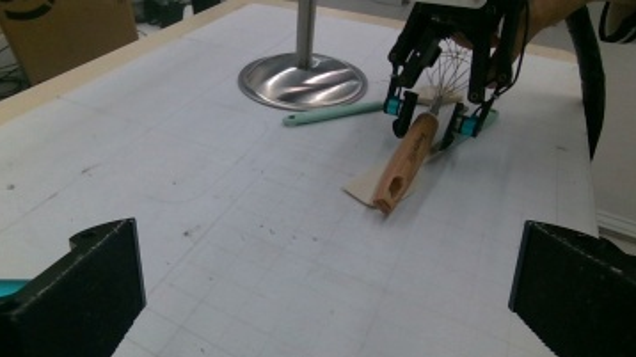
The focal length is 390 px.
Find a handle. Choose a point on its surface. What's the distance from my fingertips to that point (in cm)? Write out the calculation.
Where the fingertips would meet: pixel (320, 237), depth ≈ 11.4 cm
Handle: pixel (409, 155), depth ≈ 30.1 cm
Ahead = object depth - fingertip depth = 30.1 - 11.4 = 18.7 cm
Right of the fingertips ≈ 8.5 cm
Down from the fingertips ≈ -5.2 cm
Total distance = √(ahead² + right² + down²) = √(18.7² + 8.5² + (-5.2)²) = 21.2 cm
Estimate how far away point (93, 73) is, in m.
0.450
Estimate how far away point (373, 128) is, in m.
0.374
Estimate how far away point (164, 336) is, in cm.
21.3
